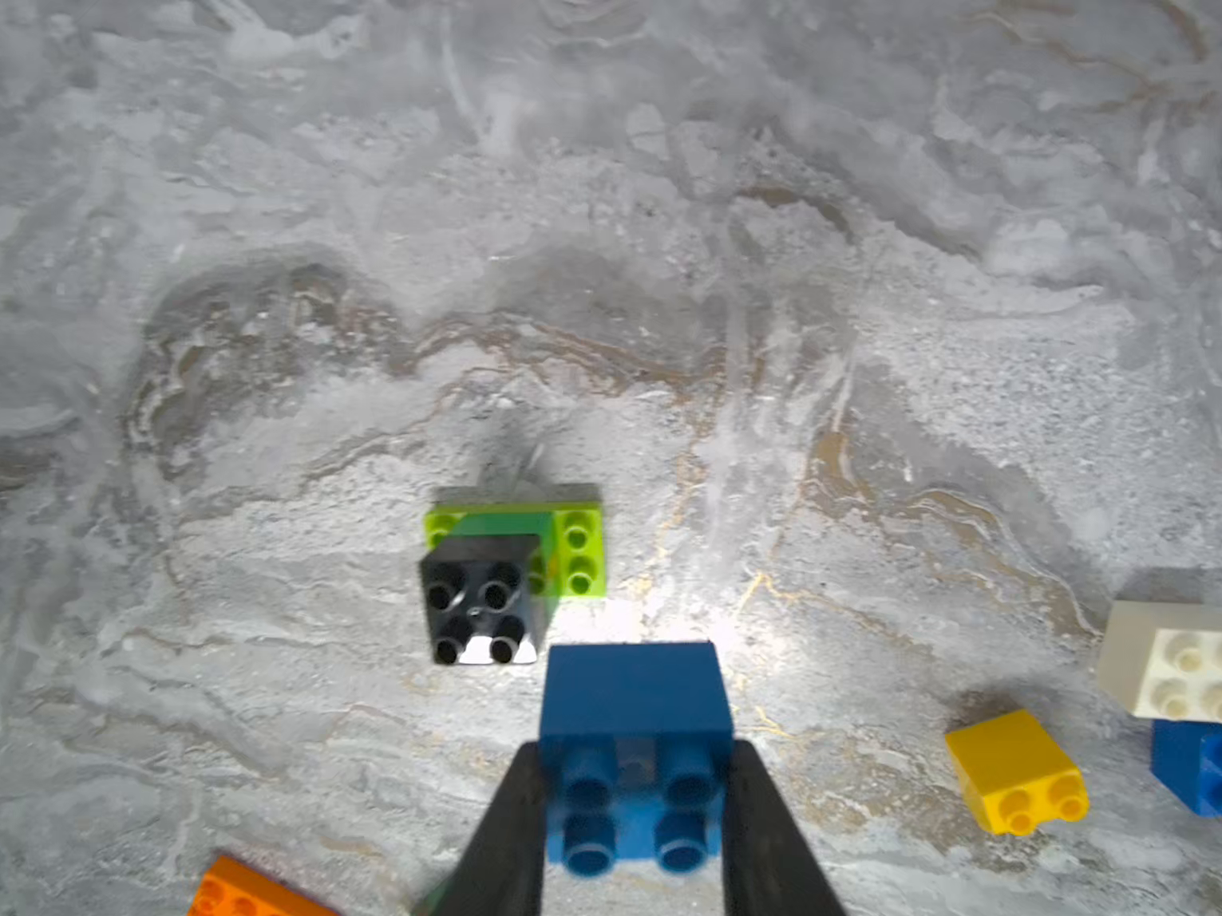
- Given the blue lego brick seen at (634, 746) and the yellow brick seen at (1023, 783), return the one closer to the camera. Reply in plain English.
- Weighing the blue lego brick seen at (634, 746) against the yellow brick seen at (1023, 783) for camera distance, the nearer is the blue lego brick.
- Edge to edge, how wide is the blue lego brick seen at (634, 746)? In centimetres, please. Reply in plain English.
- From the image, the width of the blue lego brick seen at (634, 746) is estimated at 3 centimetres.
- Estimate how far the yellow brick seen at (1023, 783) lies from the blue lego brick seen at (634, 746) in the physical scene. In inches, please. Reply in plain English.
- The distance separating the blue lego brick seen at (634, 746) and the yellow brick seen at (1023, 783) is roughly 7 inches.
